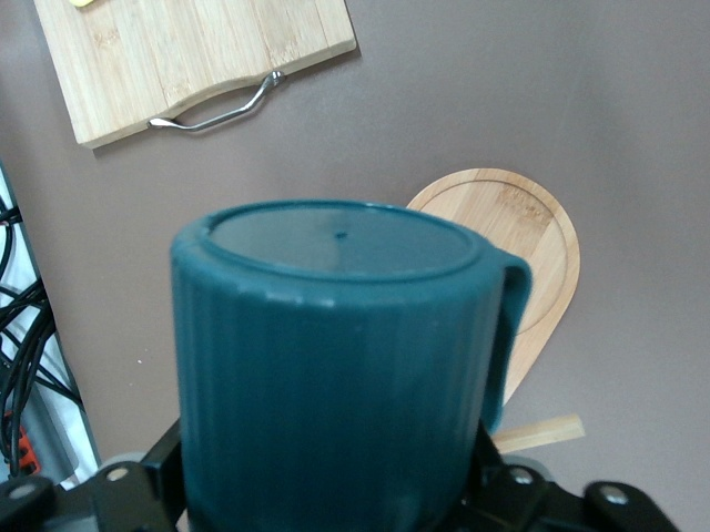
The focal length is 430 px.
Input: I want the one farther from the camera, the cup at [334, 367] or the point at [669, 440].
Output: The point at [669, 440].
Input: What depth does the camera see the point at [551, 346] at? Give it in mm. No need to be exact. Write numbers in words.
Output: Three hundred twenty-four millimetres.
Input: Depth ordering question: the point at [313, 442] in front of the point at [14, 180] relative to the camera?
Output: Yes.
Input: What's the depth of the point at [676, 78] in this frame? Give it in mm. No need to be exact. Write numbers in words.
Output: Three hundred three millimetres.
